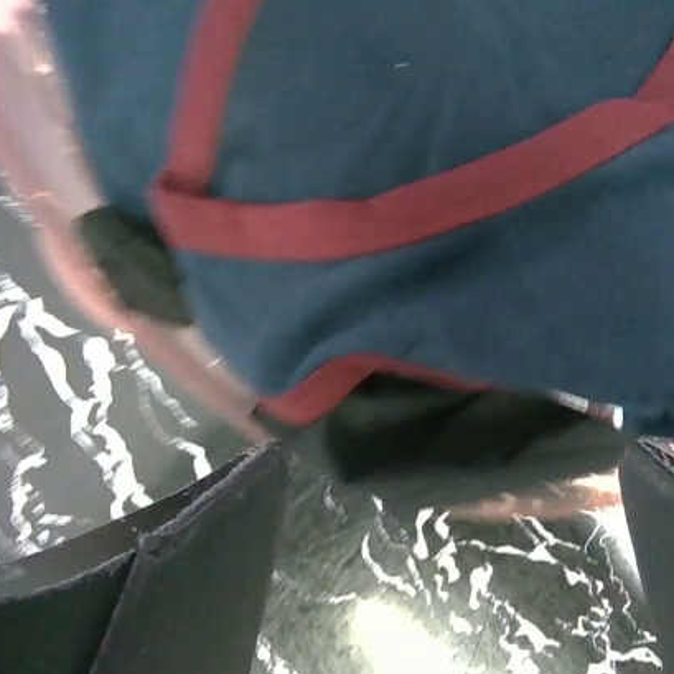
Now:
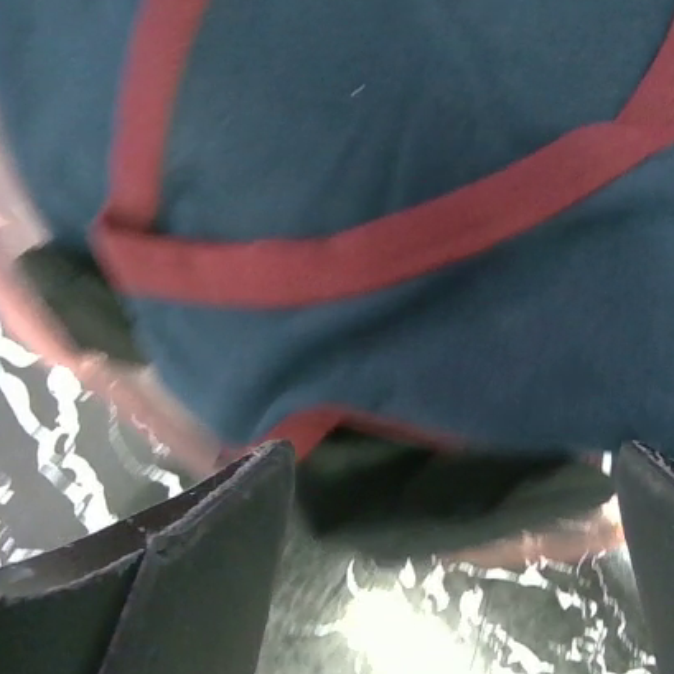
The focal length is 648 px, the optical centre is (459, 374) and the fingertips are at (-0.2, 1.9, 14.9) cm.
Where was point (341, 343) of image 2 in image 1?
[378, 293]
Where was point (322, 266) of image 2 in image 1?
[362, 223]
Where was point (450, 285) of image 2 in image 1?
[478, 240]
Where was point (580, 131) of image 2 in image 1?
[602, 105]
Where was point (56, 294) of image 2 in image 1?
[110, 253]
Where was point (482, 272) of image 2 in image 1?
[507, 229]
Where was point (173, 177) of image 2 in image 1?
[228, 142]
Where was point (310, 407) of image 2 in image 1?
[345, 355]
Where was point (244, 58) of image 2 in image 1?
[300, 33]
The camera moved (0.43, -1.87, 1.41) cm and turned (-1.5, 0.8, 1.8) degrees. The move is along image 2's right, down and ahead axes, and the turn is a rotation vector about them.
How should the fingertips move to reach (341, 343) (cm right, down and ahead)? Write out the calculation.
Same point in image 1: (378, 293)
Lens distortion: small
With the camera's turn undone = (378, 293) rotated by (1.5, -0.8, -1.8) degrees = (366, 278)
Parallax in y = 278 - 343 = -65 px
Pixels from centre = 278 - 374 = -96 px
Depth = (focal length * move down - pixels from centre * move ahead) / parallax = (648 * (-1.87) - (-96) * 1.41) / (-65) = (-1211.76 - (-135.36)) / (-65) = -1076.4 / (-65) = 16.6 cm
Right of the camera = (x - centre x) * depth / focal length = (341 - 459) * 16.6 / 648 = -3.0 cm
Down from the camera = (y - centre y) * depth / focal length = (343 - 374) * 16.6 / 648 = -0.8 cm
Offset = (right, down, depth) - fingertips = (-3.0, -0.8, 16.6) - (-0.2, 1.9, 14.9) = (-2.8, -2.7, 1.7) cm
Would the fingertips close on that exact spot? no
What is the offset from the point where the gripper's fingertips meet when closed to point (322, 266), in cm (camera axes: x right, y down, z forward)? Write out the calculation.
Same point in image 1: (362, 223)
Lens distortion: small
With the camera's turn undone = (362, 223) rotated by (1.5, -0.8, -1.8) degrees = (347, 208)
Parallax in y = 208 - 266 = -58 px
Pixels from centre = 208 - 374 = -166 px
Depth = (focal length * move down - pixels from centre * move ahead) / parallax = (648 * (-1.87) - (-166) * 1.41) / (-58) = (-1211.76 - (-234.06)) / (-58) = -977.7 / (-58) = 16.9 cm
Right of the camera = (x - centre x) * depth / focal length = (322 - 459) * 16.9 / 648 = -3.6 cm
Down from the camera = (y - centre y) * depth / focal length = (266 - 374) * 16.9 / 648 = -2.8 cm
Offset = (right, down, depth) - fingertips = (-3.6, -2.8, 16.9) - (-0.2, 1.9, 14.9) = (-3.4, -4.7, 2.0) cm
Would the fingertips close on that exact spot? no
